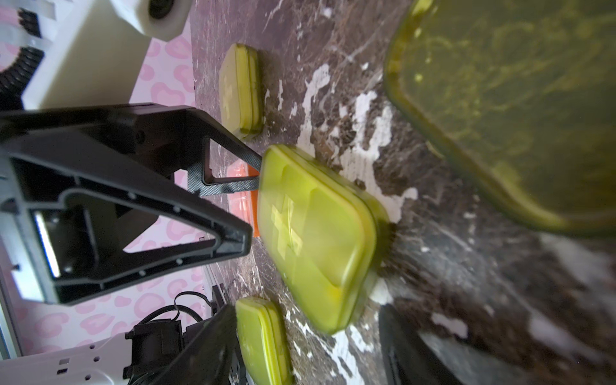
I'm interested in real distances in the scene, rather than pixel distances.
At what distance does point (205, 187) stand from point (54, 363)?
0.32 meters

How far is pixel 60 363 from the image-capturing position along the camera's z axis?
27.0 cm

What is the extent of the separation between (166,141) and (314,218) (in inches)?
4.50

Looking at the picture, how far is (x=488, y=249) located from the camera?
0.209ft

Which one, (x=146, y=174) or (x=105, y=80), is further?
(x=105, y=80)

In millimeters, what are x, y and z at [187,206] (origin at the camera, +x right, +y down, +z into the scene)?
(-48, 5, 87)

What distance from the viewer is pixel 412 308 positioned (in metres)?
0.09

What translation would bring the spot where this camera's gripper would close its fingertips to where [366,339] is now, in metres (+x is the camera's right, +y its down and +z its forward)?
(0.030, 0.018, 0.014)

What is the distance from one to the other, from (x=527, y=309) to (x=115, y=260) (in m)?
0.15

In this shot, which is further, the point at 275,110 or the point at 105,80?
the point at 275,110

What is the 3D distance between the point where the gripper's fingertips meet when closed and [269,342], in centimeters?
11.4

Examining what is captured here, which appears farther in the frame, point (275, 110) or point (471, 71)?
point (275, 110)

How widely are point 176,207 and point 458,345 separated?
11.4 cm

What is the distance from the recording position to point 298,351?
0.17 meters

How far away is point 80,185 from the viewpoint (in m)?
0.07

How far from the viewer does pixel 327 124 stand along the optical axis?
120 millimetres

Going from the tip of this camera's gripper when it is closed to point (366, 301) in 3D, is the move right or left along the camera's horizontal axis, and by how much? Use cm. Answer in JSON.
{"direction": "right", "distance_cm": 2.9}

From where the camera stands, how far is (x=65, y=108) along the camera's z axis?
101mm

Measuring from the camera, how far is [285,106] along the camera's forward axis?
0.511 feet

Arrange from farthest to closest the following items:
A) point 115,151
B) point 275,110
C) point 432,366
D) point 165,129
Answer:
1. point 275,110
2. point 165,129
3. point 115,151
4. point 432,366

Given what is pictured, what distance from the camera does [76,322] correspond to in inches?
20.96

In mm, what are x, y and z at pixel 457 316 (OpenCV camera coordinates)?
(51, 39, 73)

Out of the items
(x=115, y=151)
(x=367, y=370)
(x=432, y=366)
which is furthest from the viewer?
(x=367, y=370)

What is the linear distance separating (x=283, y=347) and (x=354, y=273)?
0.14 metres

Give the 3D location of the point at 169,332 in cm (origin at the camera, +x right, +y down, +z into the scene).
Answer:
(-22.3, 21.4, 35.4)

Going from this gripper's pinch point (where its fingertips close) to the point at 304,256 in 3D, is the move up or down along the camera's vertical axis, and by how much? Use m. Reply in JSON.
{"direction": "up", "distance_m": 0.021}

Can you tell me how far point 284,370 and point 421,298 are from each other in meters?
0.16
